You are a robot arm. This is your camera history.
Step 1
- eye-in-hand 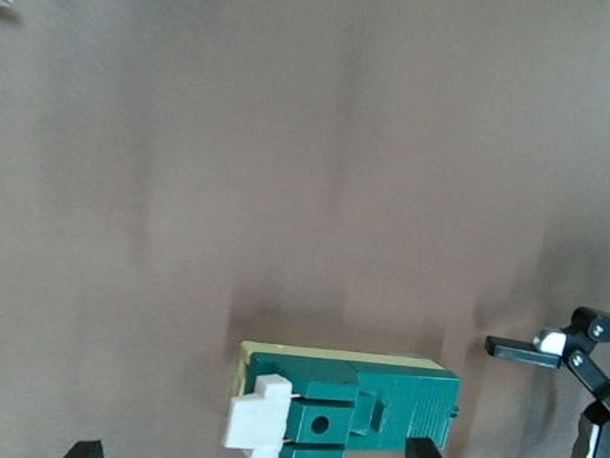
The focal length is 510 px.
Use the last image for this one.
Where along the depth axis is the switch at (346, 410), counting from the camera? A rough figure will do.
23 cm

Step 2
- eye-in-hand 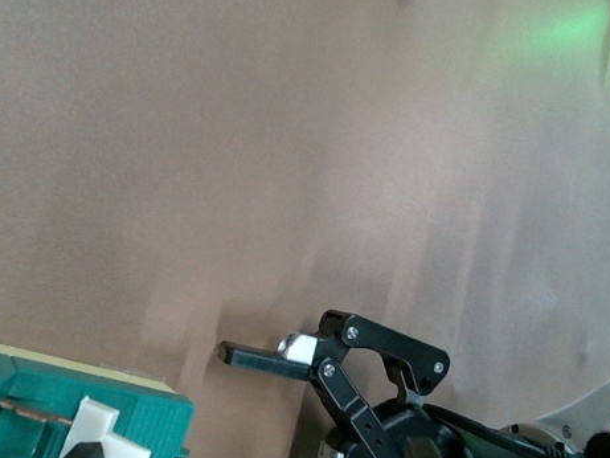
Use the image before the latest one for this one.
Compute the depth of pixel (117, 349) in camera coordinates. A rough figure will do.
24 cm

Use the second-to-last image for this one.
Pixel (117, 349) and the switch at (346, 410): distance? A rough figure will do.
11 cm

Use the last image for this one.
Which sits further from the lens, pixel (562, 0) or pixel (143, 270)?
pixel (562, 0)

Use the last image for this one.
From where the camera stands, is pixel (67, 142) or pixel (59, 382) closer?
pixel (59, 382)

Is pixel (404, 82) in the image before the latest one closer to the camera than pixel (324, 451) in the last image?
nope

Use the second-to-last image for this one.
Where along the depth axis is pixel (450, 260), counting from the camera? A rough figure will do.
30 cm

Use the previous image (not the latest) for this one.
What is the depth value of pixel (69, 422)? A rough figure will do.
23 cm

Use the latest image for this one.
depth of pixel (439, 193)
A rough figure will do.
33 cm

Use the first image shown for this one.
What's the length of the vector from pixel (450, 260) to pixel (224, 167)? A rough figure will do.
14 cm

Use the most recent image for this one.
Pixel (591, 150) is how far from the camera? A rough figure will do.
47 cm

